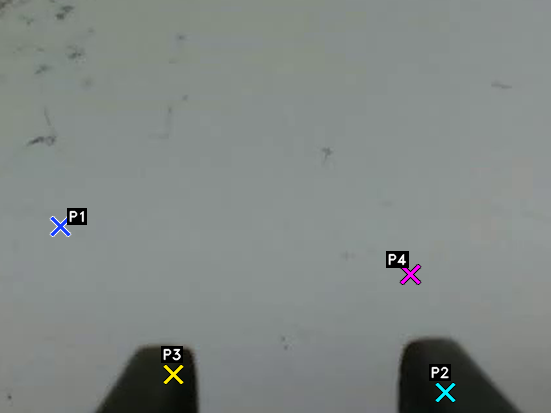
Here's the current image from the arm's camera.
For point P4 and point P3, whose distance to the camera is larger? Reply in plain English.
My answer is point P4.
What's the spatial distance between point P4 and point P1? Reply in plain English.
Looks like 85 millimetres.
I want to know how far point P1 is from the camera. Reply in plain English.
Point P1 sits about 287 millimetres away.
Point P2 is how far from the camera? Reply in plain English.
Close to 103 millimetres.
